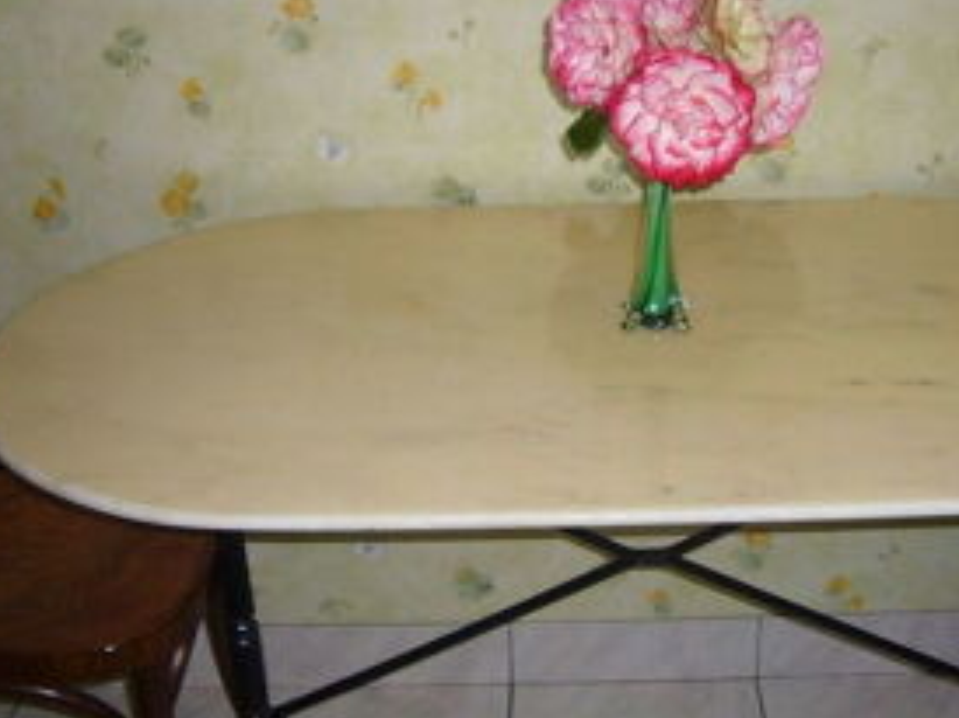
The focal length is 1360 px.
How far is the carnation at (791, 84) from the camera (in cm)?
119.9
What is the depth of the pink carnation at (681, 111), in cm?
114.3
